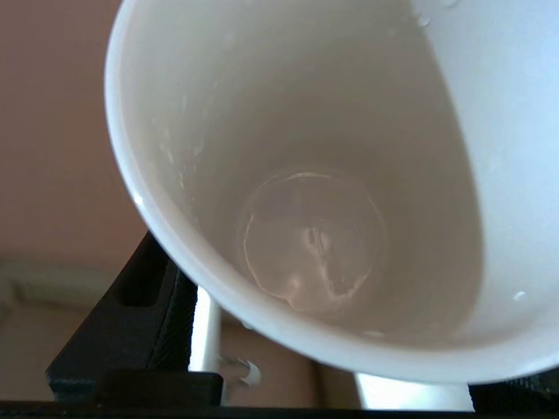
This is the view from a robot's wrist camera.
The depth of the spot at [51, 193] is 0.371 m.
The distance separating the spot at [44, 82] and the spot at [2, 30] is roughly 0.042 m.
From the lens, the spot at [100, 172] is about 0.363 m away.
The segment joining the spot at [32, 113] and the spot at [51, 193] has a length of 0.085 m.
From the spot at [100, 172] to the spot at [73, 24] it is 0.133 m.
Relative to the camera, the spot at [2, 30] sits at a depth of 0.276 m.
